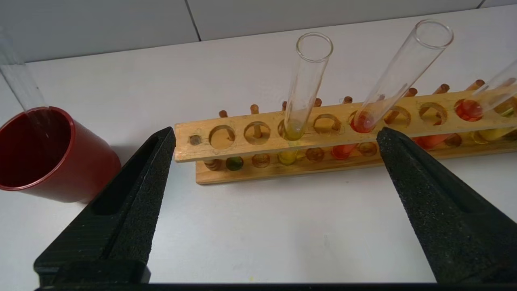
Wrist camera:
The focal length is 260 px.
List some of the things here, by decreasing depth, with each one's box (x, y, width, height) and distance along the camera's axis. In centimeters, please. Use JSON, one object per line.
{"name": "red cup", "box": [0, 107, 121, 95], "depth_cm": 24.7}
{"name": "wooden test tube rack", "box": [174, 91, 343, 93], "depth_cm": 22.3}
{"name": "glass test tube", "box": [414, 60, 103, 90], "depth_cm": 19.8}
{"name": "glass test tube", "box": [332, 19, 122, 141], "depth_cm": 13.6}
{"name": "glass test tube", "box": [278, 32, 55, 133], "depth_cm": 13.6}

